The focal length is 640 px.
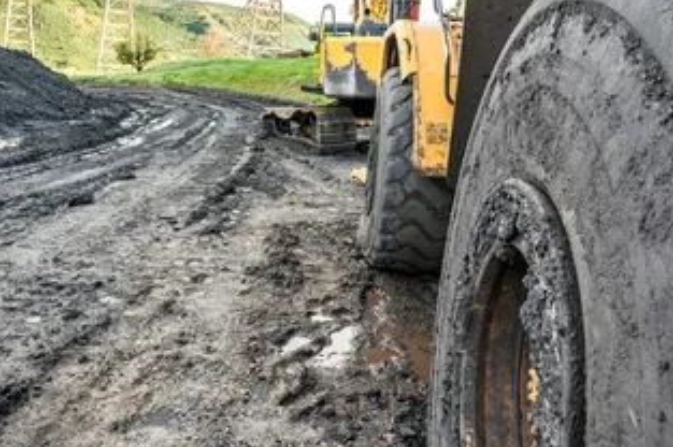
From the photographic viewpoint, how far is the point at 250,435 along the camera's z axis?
7.14 ft

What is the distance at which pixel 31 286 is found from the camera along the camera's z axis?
330 centimetres

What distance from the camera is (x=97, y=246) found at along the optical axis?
4079mm

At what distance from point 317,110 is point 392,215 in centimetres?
587

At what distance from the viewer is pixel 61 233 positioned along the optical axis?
170 inches

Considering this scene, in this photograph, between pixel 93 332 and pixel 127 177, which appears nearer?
pixel 93 332

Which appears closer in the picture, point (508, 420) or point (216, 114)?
point (508, 420)

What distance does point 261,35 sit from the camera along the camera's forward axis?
28444 millimetres

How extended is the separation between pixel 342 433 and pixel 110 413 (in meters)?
0.79

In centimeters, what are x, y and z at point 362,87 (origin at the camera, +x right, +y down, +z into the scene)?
(30, -172, 795)

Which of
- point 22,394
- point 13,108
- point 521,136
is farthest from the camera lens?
point 13,108

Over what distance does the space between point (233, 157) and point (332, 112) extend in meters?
1.72

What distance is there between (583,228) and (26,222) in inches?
175

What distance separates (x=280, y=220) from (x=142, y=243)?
120 centimetres

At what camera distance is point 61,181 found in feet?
20.0

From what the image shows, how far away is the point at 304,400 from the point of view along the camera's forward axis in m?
2.41

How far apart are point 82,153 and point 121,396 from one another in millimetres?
6441

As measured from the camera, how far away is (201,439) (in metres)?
2.13

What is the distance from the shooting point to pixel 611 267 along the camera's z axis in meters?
0.87

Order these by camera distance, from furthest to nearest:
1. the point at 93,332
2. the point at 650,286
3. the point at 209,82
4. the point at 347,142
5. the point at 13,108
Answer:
the point at 209,82
the point at 13,108
the point at 347,142
the point at 93,332
the point at 650,286

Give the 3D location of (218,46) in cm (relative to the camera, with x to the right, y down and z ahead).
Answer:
(-1430, -2138, 7408)

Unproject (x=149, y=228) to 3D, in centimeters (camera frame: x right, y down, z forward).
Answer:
(-137, 4, 457)

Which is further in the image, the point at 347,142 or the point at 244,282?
the point at 347,142
